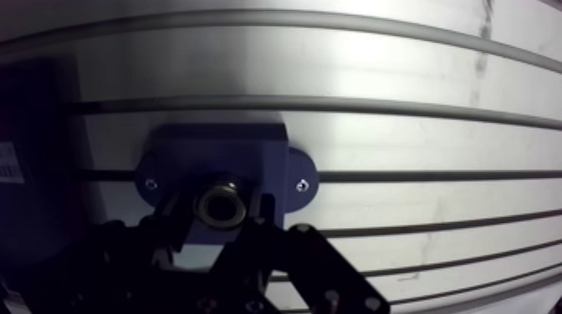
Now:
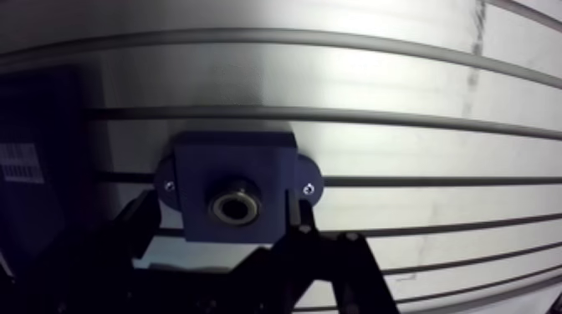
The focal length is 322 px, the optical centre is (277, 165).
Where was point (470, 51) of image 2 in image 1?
[478, 34]
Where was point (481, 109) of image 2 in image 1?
[489, 98]
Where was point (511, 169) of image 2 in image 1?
[520, 162]
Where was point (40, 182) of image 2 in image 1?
[20, 182]
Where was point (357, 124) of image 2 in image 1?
[355, 113]
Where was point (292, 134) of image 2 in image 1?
[283, 125]
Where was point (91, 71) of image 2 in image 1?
[67, 62]
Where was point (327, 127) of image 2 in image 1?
[323, 117]
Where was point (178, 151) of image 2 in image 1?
[158, 147]
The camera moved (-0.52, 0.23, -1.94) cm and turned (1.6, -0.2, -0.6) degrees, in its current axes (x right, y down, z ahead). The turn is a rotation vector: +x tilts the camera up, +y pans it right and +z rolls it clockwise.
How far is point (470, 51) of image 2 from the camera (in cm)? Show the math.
Same point in image 1: (478, 34)
Lens distortion: too large to triangulate
Estimated depth ≈ 18.7 cm
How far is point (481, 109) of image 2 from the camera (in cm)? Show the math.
Same point in image 1: (489, 98)
Lens distortion: too large to triangulate
Estimated depth ≈ 20.8 cm
